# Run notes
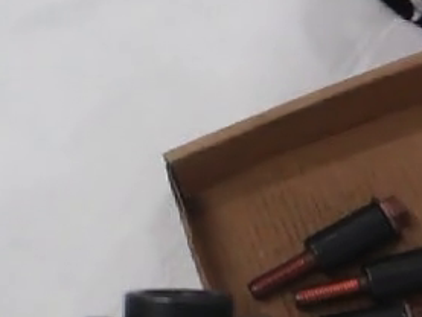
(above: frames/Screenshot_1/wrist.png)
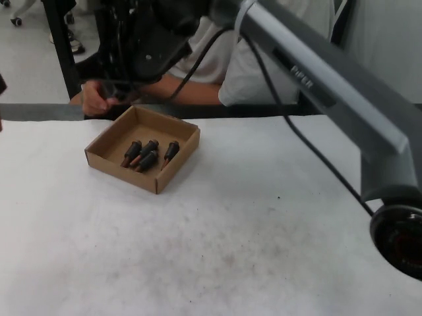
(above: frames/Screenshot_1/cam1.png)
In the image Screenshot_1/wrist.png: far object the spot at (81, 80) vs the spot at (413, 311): the spot at (81, 80)
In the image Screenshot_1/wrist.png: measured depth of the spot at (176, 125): 35.8 cm
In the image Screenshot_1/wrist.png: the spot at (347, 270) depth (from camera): 32.5 cm
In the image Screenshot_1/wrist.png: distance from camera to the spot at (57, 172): 35.5 cm
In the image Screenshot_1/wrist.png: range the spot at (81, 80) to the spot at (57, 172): 5.0 cm
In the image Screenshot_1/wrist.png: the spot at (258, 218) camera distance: 33.8 cm
